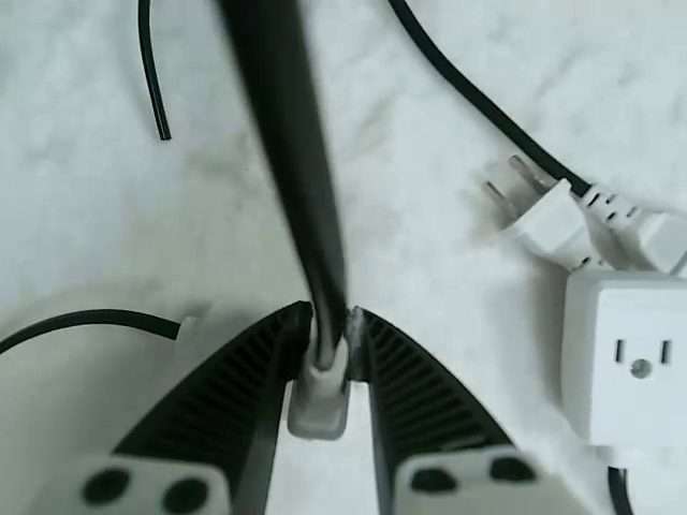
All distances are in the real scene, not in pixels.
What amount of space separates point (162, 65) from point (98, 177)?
45 mm

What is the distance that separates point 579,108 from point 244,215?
11.9cm

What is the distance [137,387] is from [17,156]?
0.299ft

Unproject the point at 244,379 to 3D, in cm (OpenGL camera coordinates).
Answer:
(-2.3, -2.6, -10.5)

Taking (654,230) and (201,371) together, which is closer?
(201,371)

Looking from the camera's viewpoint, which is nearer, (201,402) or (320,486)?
(201,402)

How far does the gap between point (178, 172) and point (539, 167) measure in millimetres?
122

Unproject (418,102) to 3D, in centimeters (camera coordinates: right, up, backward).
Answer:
(2.2, 5.3, -16.6)

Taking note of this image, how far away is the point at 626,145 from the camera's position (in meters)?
0.16

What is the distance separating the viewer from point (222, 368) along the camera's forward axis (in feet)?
0.35

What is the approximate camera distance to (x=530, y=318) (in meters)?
0.16

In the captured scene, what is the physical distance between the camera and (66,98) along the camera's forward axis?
170 mm

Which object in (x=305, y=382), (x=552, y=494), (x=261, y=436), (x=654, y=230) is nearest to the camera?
(x=552, y=494)

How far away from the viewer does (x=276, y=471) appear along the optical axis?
0.510ft

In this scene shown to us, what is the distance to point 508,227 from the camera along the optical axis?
153 mm

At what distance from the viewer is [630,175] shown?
16.2cm

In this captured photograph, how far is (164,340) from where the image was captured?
16.1cm
